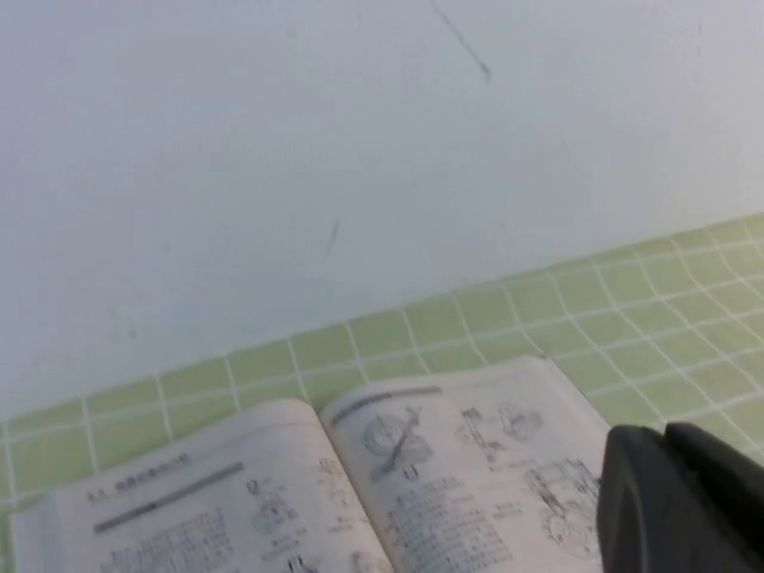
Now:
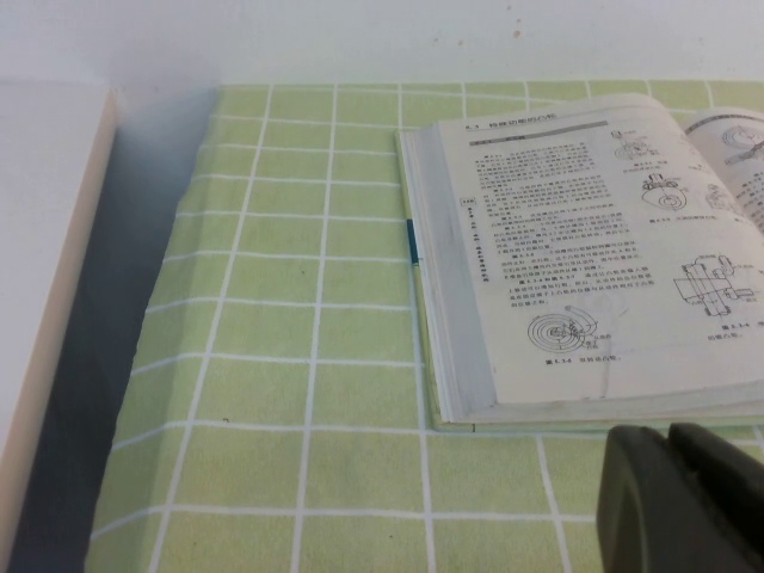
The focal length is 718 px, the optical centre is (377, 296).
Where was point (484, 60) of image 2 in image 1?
[103, 372]
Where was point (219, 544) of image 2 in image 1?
out of view
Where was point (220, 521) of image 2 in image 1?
out of view
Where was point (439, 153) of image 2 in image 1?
[58, 552]
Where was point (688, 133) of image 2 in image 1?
[332, 429]
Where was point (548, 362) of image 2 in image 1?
out of view
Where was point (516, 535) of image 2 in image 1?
out of view
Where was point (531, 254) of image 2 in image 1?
out of view
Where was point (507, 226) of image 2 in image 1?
out of view
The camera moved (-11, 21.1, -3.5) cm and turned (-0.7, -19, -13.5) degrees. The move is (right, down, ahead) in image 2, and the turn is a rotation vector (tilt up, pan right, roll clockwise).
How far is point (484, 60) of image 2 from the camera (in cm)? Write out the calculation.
In image 1: (103, 372)
Lens distortion: small
Without the rotation = (103, 372) rotated by (0.7, 19, 13.5) degrees = (343, 324)
Disparity in y = 324 - 60 = 264 px
Pixels from centre = 324 - 296 = 28 px
Depth = (focal length × move down - pixels from centre × move ahead) / disparity = (718 × 21.1 - 28 × (-3.5)) / 264 = (15149.8 - (-98)) / 264 = 15247.8 / 264 = 57.8 cm
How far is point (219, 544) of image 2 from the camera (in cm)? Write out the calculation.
In image 1: out of view, so can't triangulate
Estimated depth ≈ 27.4 cm
